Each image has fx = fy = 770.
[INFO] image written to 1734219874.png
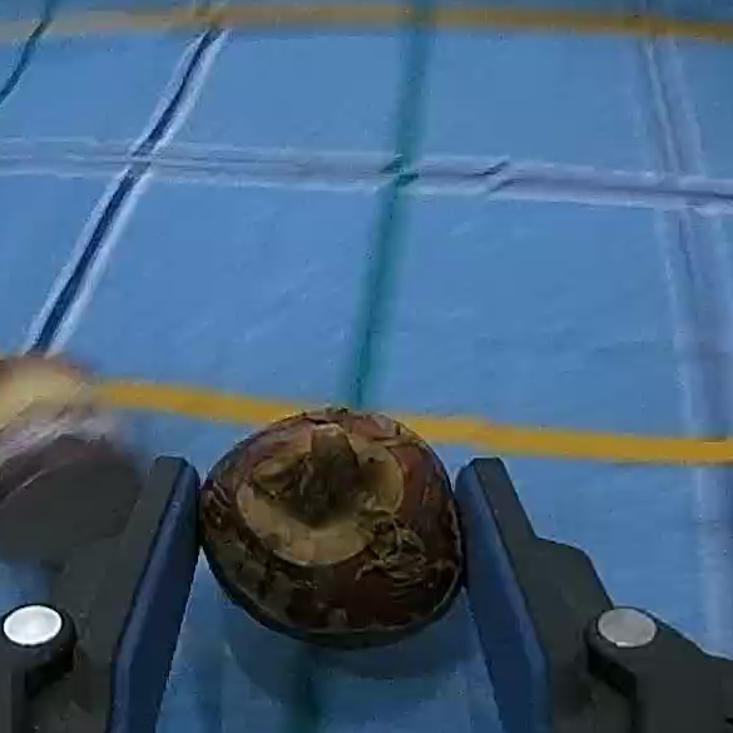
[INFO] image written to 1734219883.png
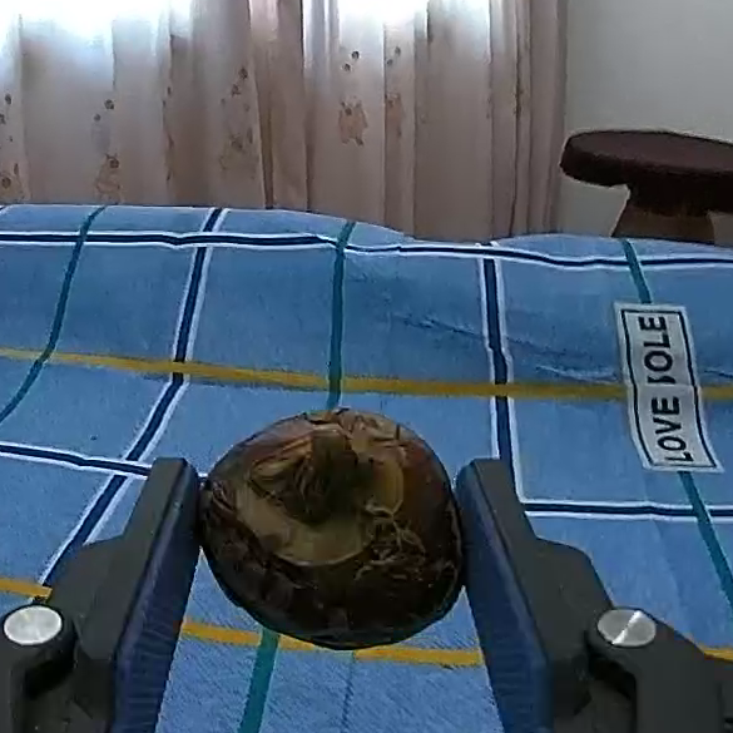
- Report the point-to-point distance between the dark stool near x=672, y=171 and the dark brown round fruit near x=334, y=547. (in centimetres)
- 194.2 centimetres.
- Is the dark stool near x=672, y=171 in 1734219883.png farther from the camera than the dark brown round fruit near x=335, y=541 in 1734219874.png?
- Yes.
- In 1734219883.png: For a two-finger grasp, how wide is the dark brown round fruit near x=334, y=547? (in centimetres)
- 3.8 centimetres.
